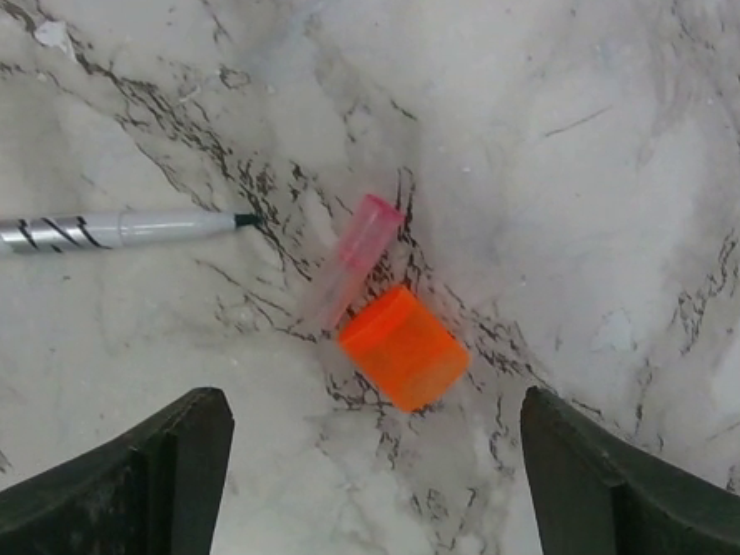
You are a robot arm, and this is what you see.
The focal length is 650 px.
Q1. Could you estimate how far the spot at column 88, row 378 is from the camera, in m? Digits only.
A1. 0.197

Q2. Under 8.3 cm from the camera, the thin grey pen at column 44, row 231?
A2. no

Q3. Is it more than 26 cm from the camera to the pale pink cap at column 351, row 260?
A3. no

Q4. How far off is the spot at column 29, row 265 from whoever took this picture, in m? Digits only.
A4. 0.184

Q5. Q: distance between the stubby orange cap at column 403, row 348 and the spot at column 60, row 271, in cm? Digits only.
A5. 9.8

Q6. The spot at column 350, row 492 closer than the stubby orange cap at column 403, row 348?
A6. no

